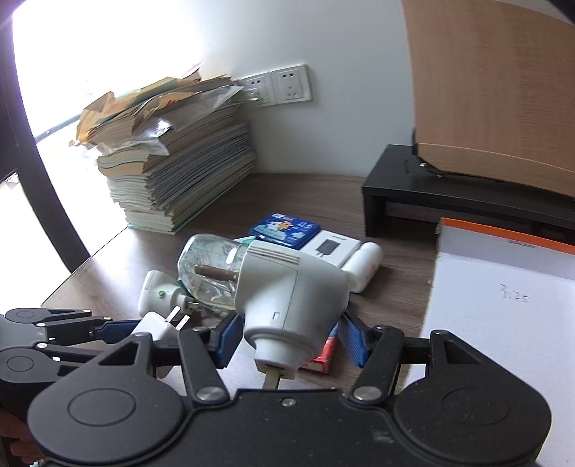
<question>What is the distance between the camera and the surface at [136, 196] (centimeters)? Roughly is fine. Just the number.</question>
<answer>45</answer>
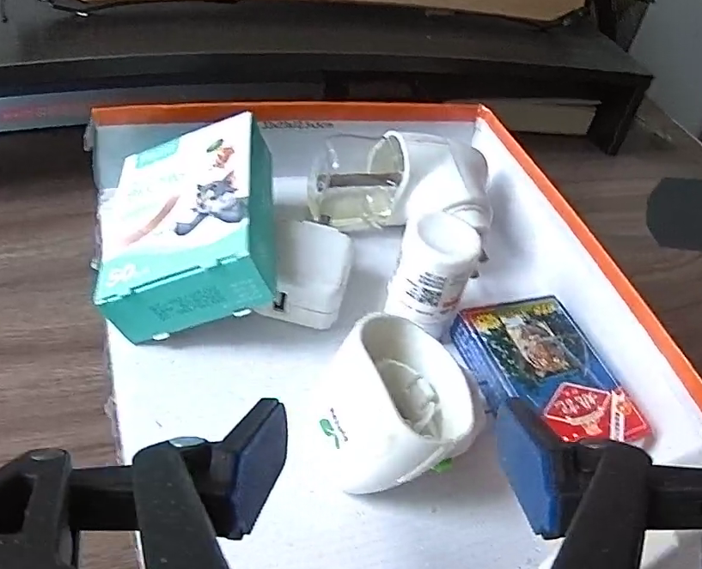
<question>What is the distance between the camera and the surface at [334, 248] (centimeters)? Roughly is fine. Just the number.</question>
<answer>28</answer>
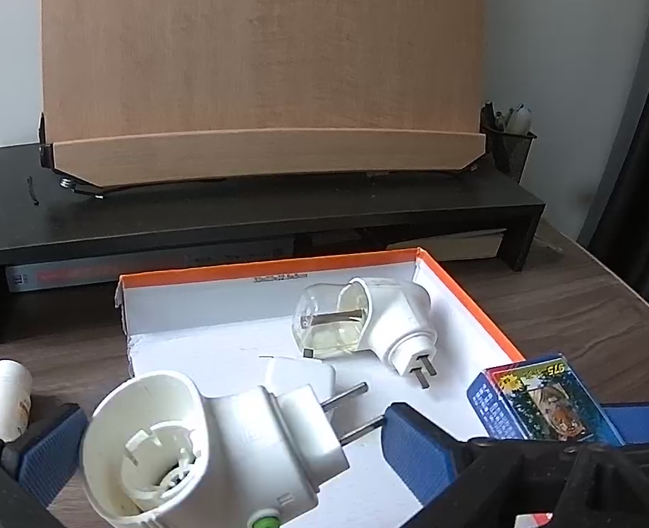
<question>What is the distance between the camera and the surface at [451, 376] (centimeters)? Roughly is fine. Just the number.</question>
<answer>36</answer>
